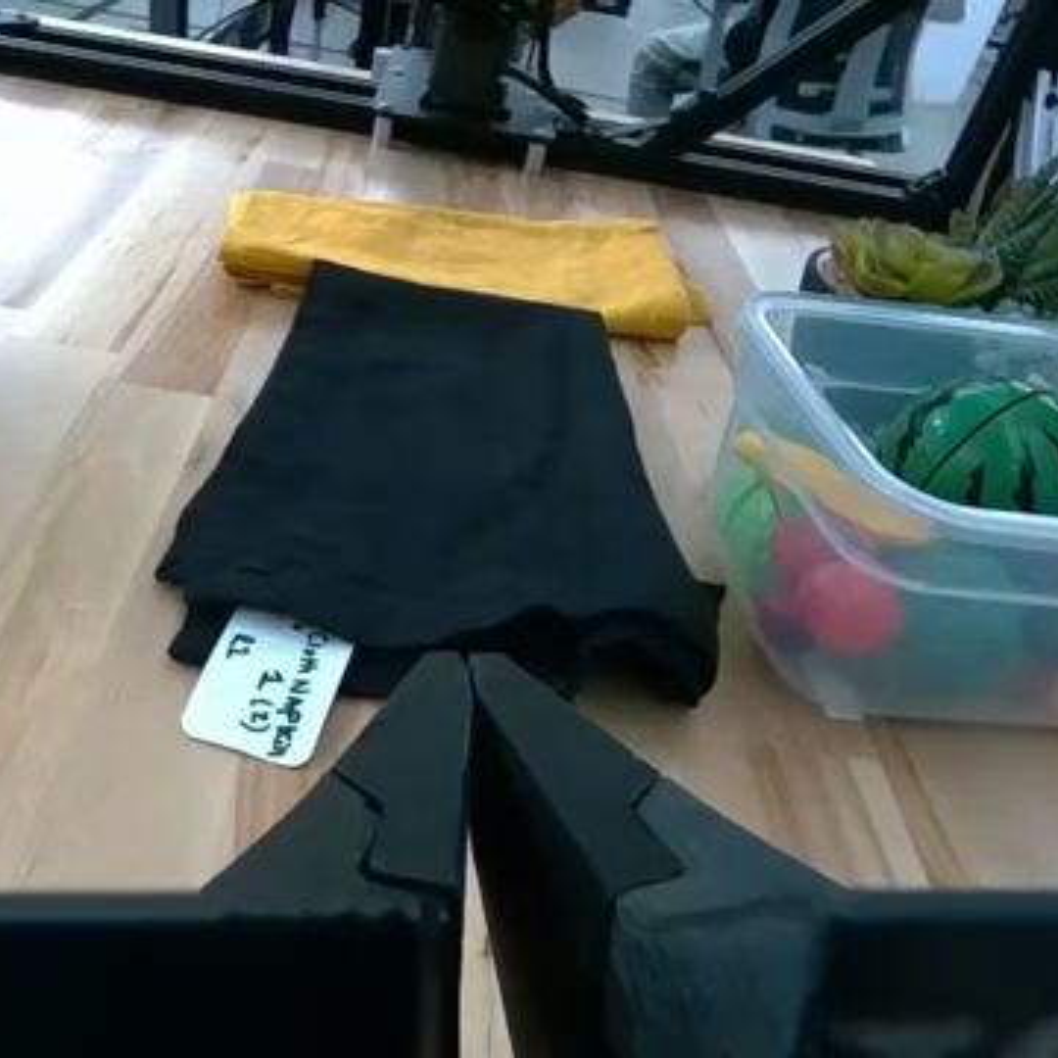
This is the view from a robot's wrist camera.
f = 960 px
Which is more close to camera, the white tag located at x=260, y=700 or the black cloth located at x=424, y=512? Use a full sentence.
The nearer to the camera, of the white tag located at x=260, y=700 and the black cloth located at x=424, y=512, is the white tag.
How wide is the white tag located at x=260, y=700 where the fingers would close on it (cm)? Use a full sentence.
Side to side, the width of the white tag located at x=260, y=700 is about 3.6 cm.
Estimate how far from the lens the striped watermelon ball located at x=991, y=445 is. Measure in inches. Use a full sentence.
The striped watermelon ball located at x=991, y=445 has a depth from the camera of 11.0 in.
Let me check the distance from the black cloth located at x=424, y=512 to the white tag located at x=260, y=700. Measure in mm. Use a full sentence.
The black cloth located at x=424, y=512 and the white tag located at x=260, y=700 are 95 mm apart.
